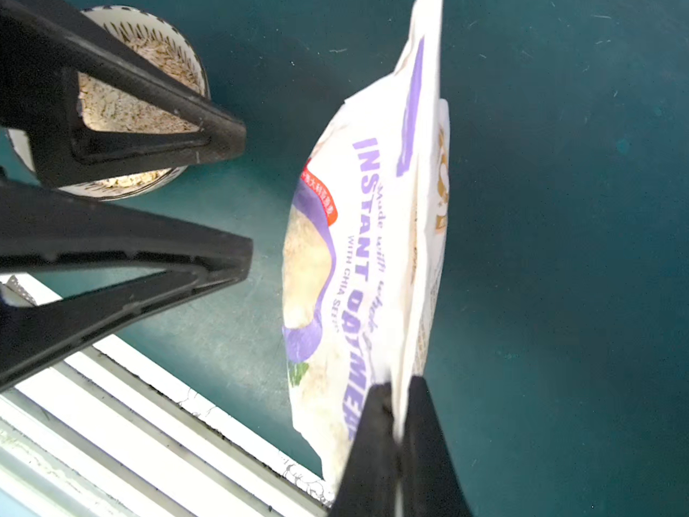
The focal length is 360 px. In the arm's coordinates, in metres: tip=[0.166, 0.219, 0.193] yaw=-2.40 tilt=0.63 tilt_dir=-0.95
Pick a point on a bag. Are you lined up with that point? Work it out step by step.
Bag: at (366, 234)
Going straight down, the gripper lands at: (361, 319)
Gap right in the picture ≈ -0.005 m
Gap up in the picture ≈ 0.045 m
Picture right, in the arm's axes = (cos(yaw), sin(yaw)) = (cos(-2.40), sin(-2.40)) = (-0.737, -0.675)
Picture up, in the arm's axes = (-sin(yaw), cos(yaw)) = (0.675, -0.737)
Move = gap right × picture right + gap up × picture up = -0.005 × (-0.737, -0.675) + 0.045 × (0.675, -0.737) = (0.034, -0.030) m
New position = tip + move = (0.166, 0.219) + (0.034, -0.030) = (0.200, 0.189) m
Length of the move = √(0.034² + (-0.030)²) = 0.045 m
Lined up (within 0.02 m)? 0.045 ≥ 0.02, so no
